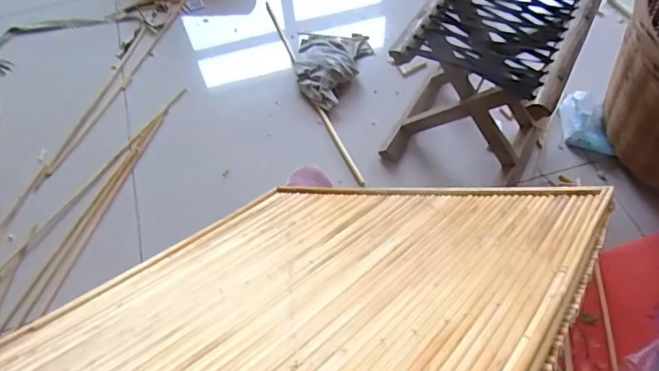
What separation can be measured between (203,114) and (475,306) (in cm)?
76.3

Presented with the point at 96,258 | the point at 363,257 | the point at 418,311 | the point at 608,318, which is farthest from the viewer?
the point at 96,258

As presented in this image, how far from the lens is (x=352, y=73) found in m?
0.965

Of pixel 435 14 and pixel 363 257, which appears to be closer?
pixel 363 257

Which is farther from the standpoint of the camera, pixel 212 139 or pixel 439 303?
pixel 212 139

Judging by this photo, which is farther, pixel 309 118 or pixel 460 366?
pixel 309 118

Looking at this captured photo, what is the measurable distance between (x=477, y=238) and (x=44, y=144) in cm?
82.1

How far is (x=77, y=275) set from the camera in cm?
80.3

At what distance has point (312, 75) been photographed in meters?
0.970

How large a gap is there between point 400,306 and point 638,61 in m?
0.602

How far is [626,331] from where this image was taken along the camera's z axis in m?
0.725

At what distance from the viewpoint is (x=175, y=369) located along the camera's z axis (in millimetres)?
331

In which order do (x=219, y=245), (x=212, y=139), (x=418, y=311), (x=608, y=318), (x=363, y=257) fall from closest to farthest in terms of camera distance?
(x=418, y=311) → (x=363, y=257) → (x=219, y=245) → (x=608, y=318) → (x=212, y=139)

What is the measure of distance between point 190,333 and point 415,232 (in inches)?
8.89

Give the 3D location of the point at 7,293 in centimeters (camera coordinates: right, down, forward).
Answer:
(-49.6, 16.6, 78.2)

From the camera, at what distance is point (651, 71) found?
0.697 meters

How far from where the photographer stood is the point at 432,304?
329 mm

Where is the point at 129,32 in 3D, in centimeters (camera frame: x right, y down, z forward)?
(-42.9, -32.9, 109.0)

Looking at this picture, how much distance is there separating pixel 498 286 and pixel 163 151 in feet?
2.385

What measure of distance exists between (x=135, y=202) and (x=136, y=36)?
0.421m

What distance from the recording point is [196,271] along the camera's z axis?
1.687 feet

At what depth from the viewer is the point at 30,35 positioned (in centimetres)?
108.0

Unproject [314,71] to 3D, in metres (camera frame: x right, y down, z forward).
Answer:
(-0.028, -0.218, 0.972)
